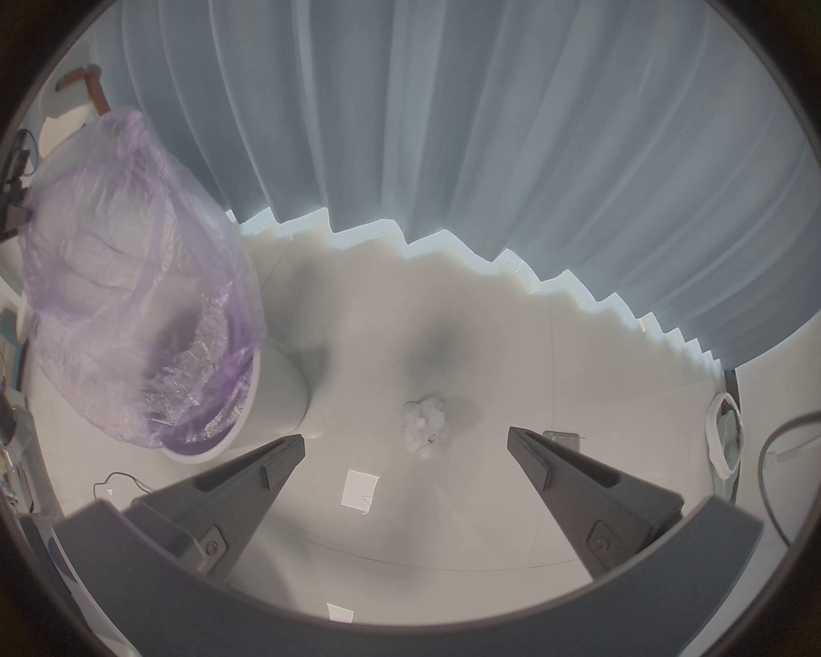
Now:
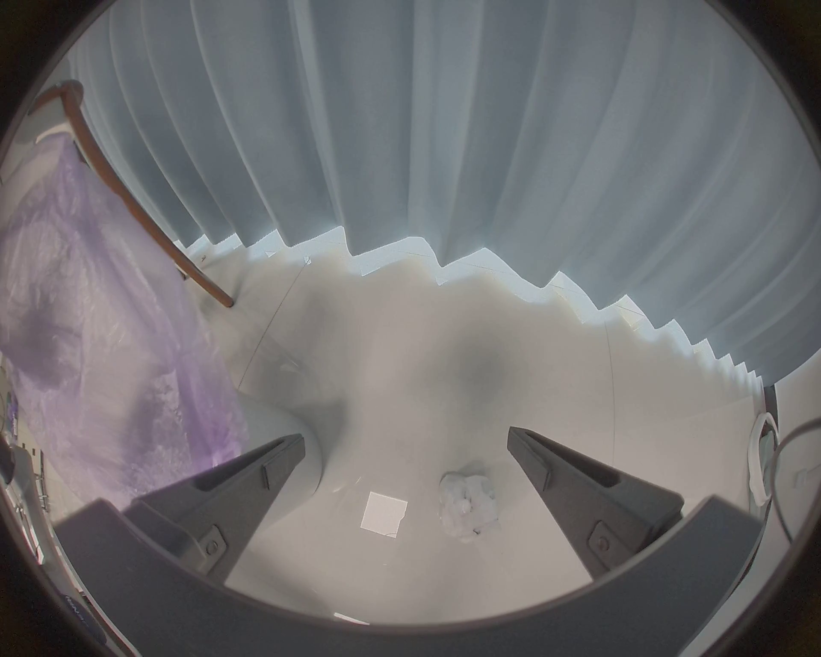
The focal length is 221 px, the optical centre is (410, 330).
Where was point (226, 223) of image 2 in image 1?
[223, 201]
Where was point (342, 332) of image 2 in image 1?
[325, 295]
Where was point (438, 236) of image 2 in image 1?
[404, 218]
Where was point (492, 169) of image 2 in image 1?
[448, 165]
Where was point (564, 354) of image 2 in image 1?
[508, 315]
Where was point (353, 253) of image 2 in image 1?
[334, 230]
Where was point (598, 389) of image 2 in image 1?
[538, 345]
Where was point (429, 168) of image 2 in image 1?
[399, 163]
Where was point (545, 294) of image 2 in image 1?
[495, 267]
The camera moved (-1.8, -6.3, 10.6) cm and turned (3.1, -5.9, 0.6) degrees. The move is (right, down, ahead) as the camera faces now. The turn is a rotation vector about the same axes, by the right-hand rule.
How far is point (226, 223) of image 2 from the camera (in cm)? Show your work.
Match in image 1: (223, 201)
Lens distortion: too large to triangulate
Depth ≈ 56.0 cm
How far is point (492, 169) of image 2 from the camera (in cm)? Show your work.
Match in image 1: (448, 165)
Lens distortion: too large to triangulate
Depth ≈ 31.0 cm
